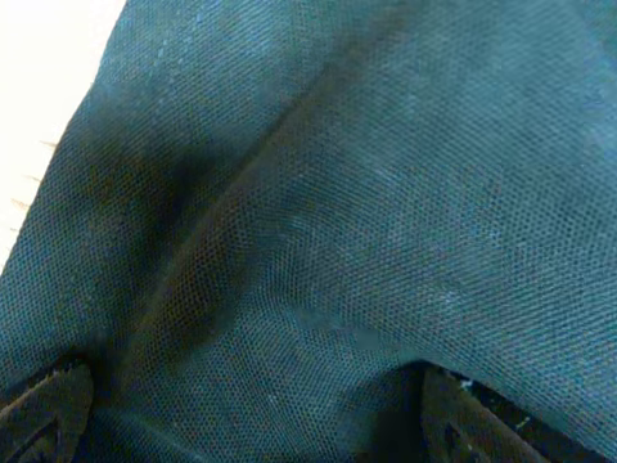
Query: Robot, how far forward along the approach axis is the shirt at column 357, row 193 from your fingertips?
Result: 11 millimetres.
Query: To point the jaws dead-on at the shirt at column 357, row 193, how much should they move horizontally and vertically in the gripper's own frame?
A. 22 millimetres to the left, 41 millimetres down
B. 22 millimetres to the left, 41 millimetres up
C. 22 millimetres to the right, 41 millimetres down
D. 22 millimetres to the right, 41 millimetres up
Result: D
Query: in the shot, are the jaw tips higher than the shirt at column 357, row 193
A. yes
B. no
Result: B
